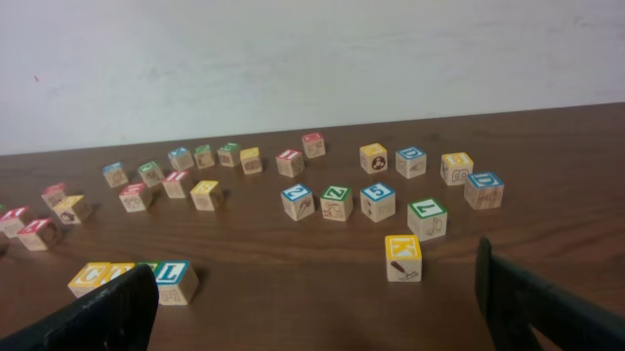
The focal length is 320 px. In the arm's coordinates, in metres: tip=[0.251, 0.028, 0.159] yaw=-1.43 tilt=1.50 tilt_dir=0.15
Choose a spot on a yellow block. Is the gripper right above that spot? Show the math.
Yellow block: at (91, 278)
Where the gripper would land: below the picture
Offset right in the picture ≈ -0.244 m
Offset up in the picture ≈ 0.159 m
Picture right, in the arm's axes = (cos(yaw), sin(yaw)) = (cos(-1.43), sin(-1.43)) = (0.140, -0.990)
Picture up, in the arm's axes = (-sin(yaw), cos(yaw)) = (0.990, 0.140)
Move = offset right × picture right + offset up × picture up = -0.244 × (0.140, -0.990) + 0.159 × (0.990, 0.140) = (0.123, 0.264) m
New position = tip + move = (0.251, 0.028) + (0.123, 0.264) = (0.374, 0.292) m
Distance to move = √(0.123² + 0.264²) = 0.291 m
Lined up (within 0.02 m)? 0.291 ≥ 0.02, so no
